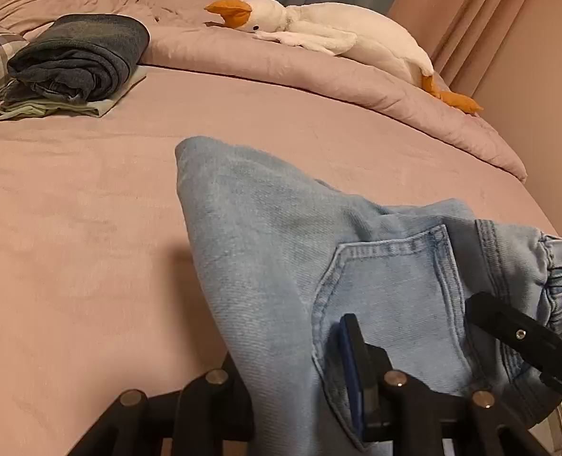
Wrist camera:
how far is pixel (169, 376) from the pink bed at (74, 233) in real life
The straight-line distance between the pink bed at (74, 233) and pixel (169, 376) is 152 mm.
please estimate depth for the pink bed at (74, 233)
In camera coordinates, the pink bed at (74, 233) has a depth of 214 mm.
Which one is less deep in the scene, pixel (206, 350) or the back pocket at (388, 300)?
From the camera's viewpoint, the closer of pixel (206, 350) and the back pocket at (388, 300) is the back pocket at (388, 300).
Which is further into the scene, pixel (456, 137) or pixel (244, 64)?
Given pixel (456, 137) and pixel (244, 64), the farther one from the lens is pixel (456, 137).
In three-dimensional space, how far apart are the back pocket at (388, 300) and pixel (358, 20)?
Measured in 3D, the distance from the back pocket at (388, 300) to pixel (358, 20) is 837 mm.
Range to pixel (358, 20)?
Seen from the camera, pixel (358, 20) lies at a depth of 654 mm.
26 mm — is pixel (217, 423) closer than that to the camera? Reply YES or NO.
NO
